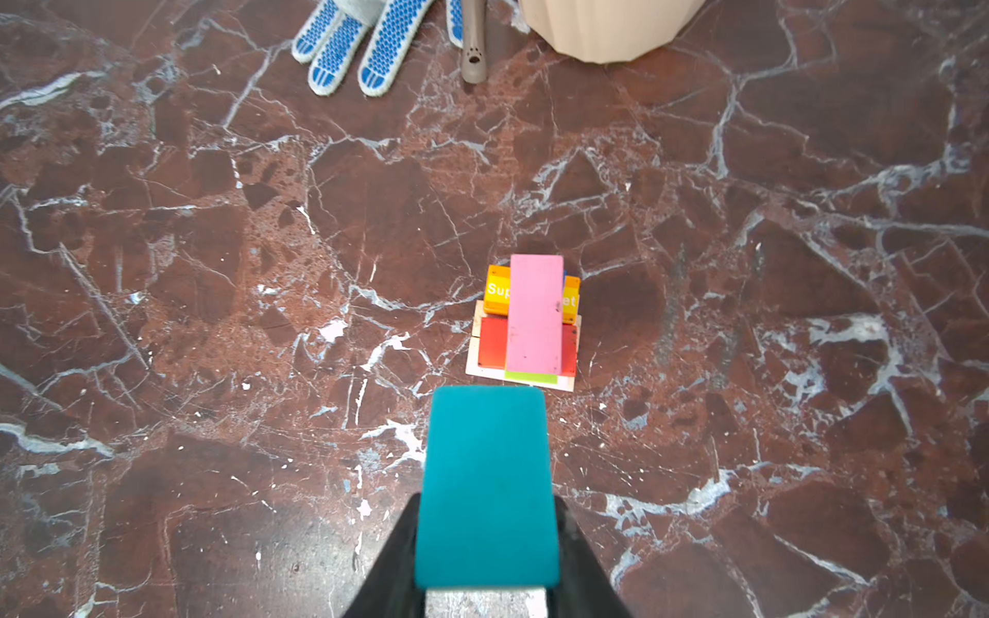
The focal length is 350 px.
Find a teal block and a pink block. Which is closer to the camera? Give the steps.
Teal block: at (486, 539), depth ≈ 7.0 cm
Pink block: at (533, 350), depth ≈ 18.5 cm
Comparison: 7.0 < 18.5
Closer to the camera: teal block
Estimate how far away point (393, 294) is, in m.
0.273
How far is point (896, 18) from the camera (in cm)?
27.5
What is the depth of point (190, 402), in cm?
27.2
